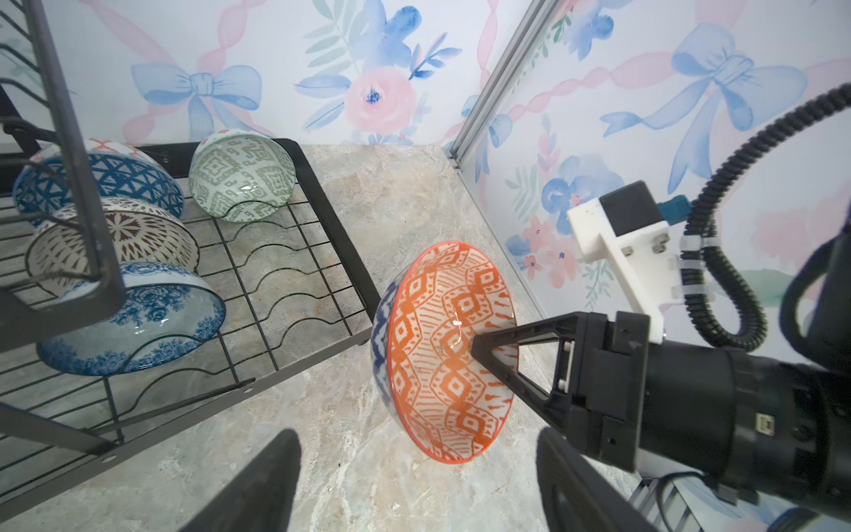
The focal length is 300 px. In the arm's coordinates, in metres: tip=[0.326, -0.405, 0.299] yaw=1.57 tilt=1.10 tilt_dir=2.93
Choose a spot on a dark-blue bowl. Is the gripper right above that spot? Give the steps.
Dark-blue bowl: pixel (115, 177)
Going straight down, the gripper lands at: (309, 477)
Gap right in the image ≈ -0.220 m
Gap up in the image ≈ 0.208 m
Image right, in the arm's axes = (cos(yaw), sin(yaw)) = (cos(1.57), sin(1.57)) = (0.001, 1.000)
Image up, in the arm's axes = (-sin(yaw), cos(yaw)) = (-1.000, 0.001)
Move = gap right × image right + gap up × image up = -0.220 × (0.001, 1.000) + 0.208 × (-1.000, 0.001) = (-0.208, -0.220) m
New position = tip + move = (0.326, -0.405) + (-0.208, -0.220) = (0.118, -0.625) m
Length of the move = √((-0.208)² + (-0.220)²) = 0.303 m
Lined up (within 0.02 m)? 0.303 ≥ 0.02, so no
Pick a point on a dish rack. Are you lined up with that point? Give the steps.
Dish rack: pixel (321, 205)
Going straight down, the gripper lands at: (309, 477)
Gap right in the image ≈ -0.047 m, after correcting for the viewing angle (in raw pixels, the point is right of the landing spot)
Gap up in the image ≈ 0.295 m
Image right, in the arm's axes = (cos(yaw), sin(yaw)) = (cos(1.57), sin(1.57)) = (0.001, 1.000)
Image up, in the arm's axes = (-sin(yaw), cos(yaw)) = (-1.000, 0.001)
Move = gap right × image right + gap up × image up = -0.047 × (0.001, 1.000) + 0.295 × (-1.000, 0.001) = (-0.295, -0.047) m
New position = tip + move = (0.326, -0.405) + (-0.295, -0.047) = (0.031, -0.452) m
Length of the move = √((-0.295)² + (-0.047)²) = 0.299 m
Lined up (within 0.02 m)? 0.299 ≥ 0.02, so no
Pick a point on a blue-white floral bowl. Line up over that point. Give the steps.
Blue-white floral bowl: pixel (138, 322)
Going straight down, the gripper lands at: (309, 477)
Gap right in the image ≈ -0.188 m
Gap up in the image ≈ 0.119 m
Image right, in the arm's axes = (cos(yaw), sin(yaw)) = (cos(1.57), sin(1.57)) = (0.001, 1.000)
Image up, in the arm's axes = (-sin(yaw), cos(yaw)) = (-1.000, 0.001)
Move = gap right × image right + gap up × image up = -0.188 × (0.001, 1.000) + 0.119 × (-1.000, 0.001) = (-0.119, -0.188) m
New position = tip + move = (0.326, -0.405) + (-0.119, -0.188) = (0.207, -0.593) m
Length of the move = √((-0.119)² + (-0.188)²) = 0.222 m
Lined up before the move (within 0.02 m)? 0.222 ≥ 0.02, so no
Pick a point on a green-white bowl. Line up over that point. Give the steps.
Green-white bowl: pixel (242, 177)
Going straight down, the gripper lands at: (309, 477)
Gap right in the image ≈ -0.153 m
Gap up in the image ≈ 0.320 m
Image right, in the arm's axes = (cos(yaw), sin(yaw)) = (cos(1.57), sin(1.57)) = (0.001, 1.000)
Image up, in the arm's axes = (-sin(yaw), cos(yaw)) = (-1.000, 0.001)
Move = gap right × image right + gap up × image up = -0.153 × (0.001, 1.000) + 0.320 × (-1.000, 0.001) = (-0.320, -0.153) m
New position = tip + move = (0.326, -0.405) + (-0.320, -0.153) = (0.006, -0.558) m
Length of the move = √((-0.320)² + (-0.153)²) = 0.355 m
Lined up before the move (within 0.02 m)? 0.355 ≥ 0.02, so no
